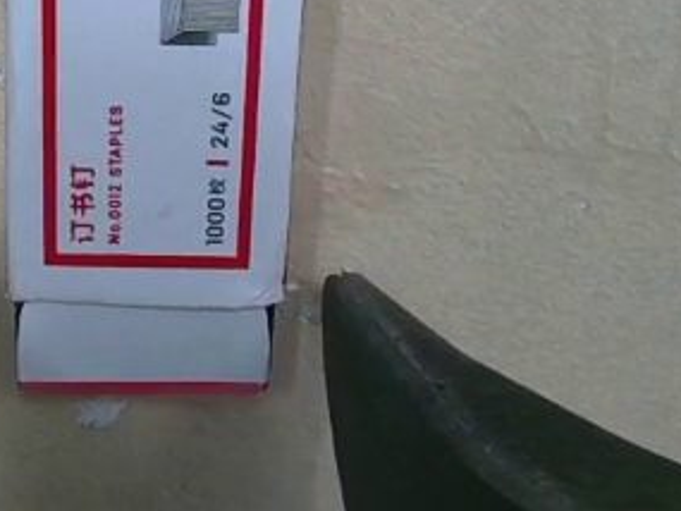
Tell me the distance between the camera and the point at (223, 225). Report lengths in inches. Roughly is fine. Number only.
5
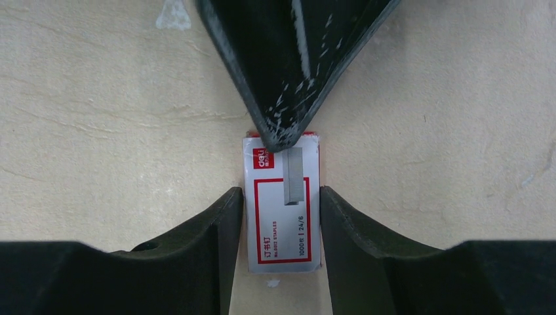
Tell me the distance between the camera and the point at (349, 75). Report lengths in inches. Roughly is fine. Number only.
6
